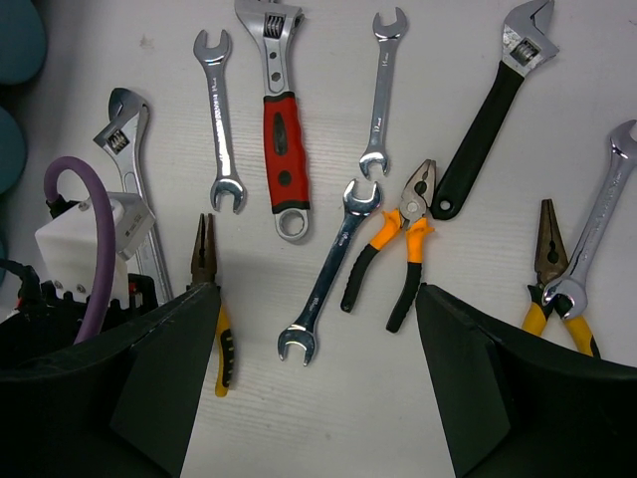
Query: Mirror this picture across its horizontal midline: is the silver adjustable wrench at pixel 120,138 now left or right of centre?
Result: left
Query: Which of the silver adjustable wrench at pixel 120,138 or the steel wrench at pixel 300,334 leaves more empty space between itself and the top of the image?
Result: the steel wrench
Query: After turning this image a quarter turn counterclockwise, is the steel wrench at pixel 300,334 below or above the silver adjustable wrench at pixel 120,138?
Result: above
